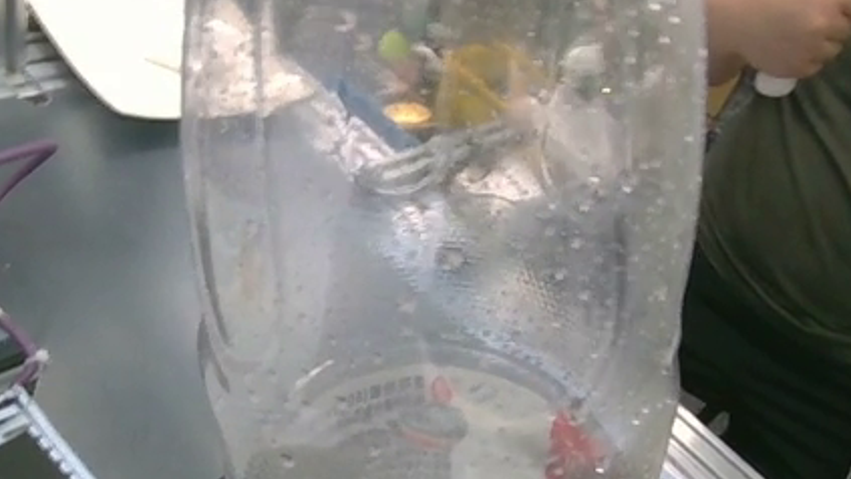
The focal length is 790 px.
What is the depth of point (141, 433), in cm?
51.8
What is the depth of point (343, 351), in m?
0.076
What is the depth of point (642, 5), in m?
0.072
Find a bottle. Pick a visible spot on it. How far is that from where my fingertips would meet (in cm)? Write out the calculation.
Where the fingertips would meet: pixel (439, 453), depth ≈ 14.9 cm
Bottle: pixel (439, 298), depth ≈ 7.4 cm
Ahead = object depth - fingertip depth = 7.4 - 14.9 = -7.5 cm
Right of the fingertips ≈ 0.1 cm
Down from the fingertips ≈ -2.3 cm
Distance = √(ahead² + right² + down²) = √((-7.5)² + 0.1² + (-2.3)²) = 7.8 cm
